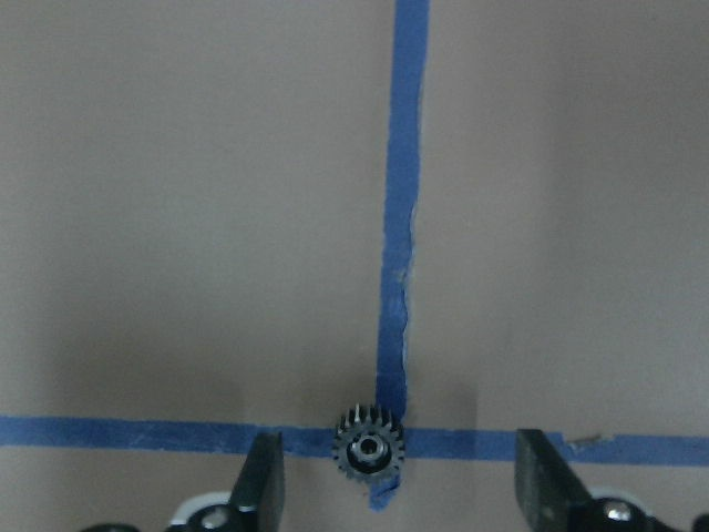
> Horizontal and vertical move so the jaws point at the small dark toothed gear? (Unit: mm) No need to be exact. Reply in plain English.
The move is 9 millimeters to the left and 3 millimeters up.
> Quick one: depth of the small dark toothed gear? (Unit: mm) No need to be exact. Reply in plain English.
Estimated at 157 millimeters.
